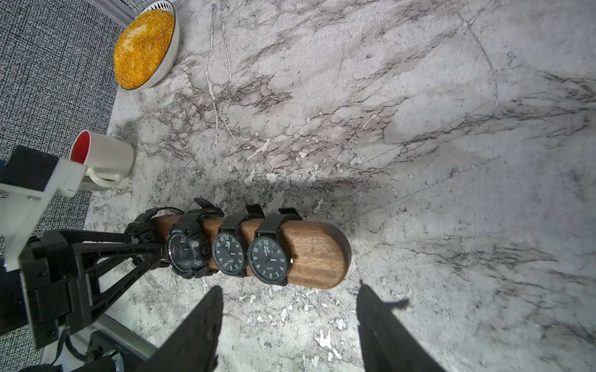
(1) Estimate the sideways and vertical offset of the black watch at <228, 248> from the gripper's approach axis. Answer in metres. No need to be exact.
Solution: The in-plane displacement from the gripper axis to the black watch at <228, 248> amounts to 0.06 metres left and 0.06 metres down.
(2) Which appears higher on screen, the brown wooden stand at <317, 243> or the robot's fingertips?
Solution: The brown wooden stand at <317, 243> is higher in the picture.
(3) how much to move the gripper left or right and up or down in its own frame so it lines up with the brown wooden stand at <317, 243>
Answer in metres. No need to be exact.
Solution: The sideways and vertical offset from the gripper's axis to the brown wooden stand at <317, 243> is 0.02 metres right and 0.03 metres down.
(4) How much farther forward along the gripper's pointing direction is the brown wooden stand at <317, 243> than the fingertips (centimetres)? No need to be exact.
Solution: The brown wooden stand at <317, 243> is 7 centimetres ahead.
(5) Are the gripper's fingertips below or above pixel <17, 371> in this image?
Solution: The gripper's fingertips appear above pixel <17, 371> in the image.
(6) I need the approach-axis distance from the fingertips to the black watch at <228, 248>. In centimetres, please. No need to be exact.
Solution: Looks like 9 centimetres.
